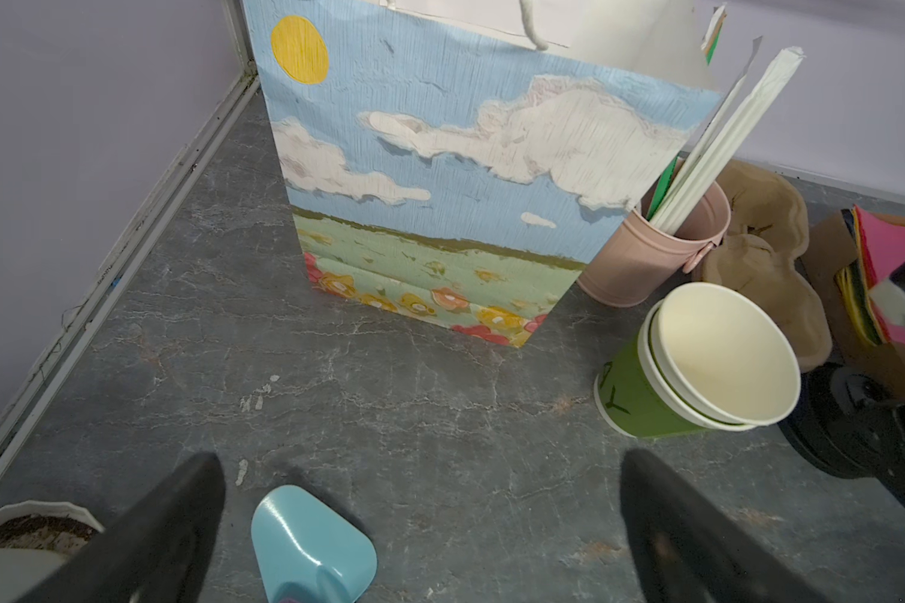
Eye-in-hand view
measured fingertip distance to the bag seen at (452, 174): 162 mm
